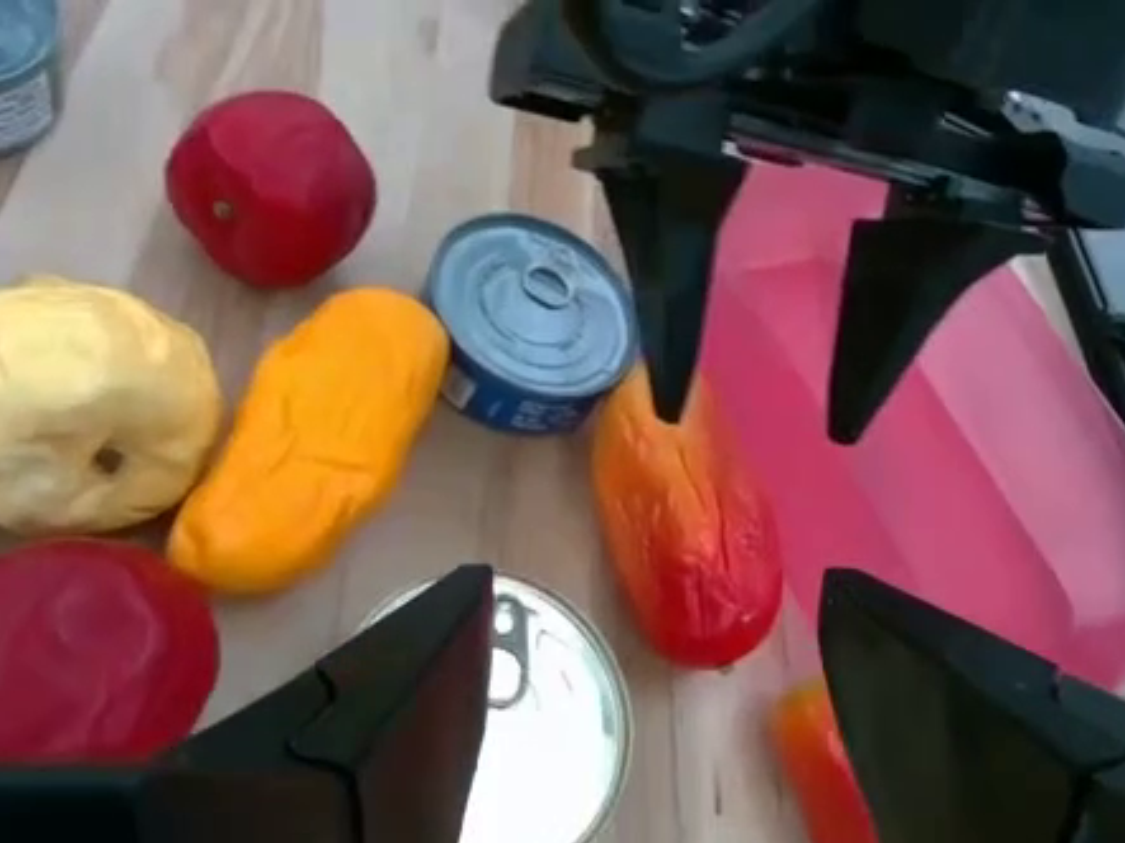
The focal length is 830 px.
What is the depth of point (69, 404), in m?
0.198
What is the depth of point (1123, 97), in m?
0.167
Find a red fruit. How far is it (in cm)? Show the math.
Position in the image: (270, 186)
Endpoints: (200, 242), (343, 128)
Apparent size = √((343 − 200)² + (242 − 128)²) = 183 px
Actual size ≈ 6.2 cm
Depth = focal length × actual size / apparent size = 830 × 6.2 / 183 = 28.1 cm
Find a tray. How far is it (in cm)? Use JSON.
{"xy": [961, 435], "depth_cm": 44.3}
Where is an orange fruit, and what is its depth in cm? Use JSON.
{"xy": [308, 438], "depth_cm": 23.6}
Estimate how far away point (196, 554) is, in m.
0.222
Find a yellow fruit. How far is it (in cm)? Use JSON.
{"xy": [57, 402], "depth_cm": 19.6}
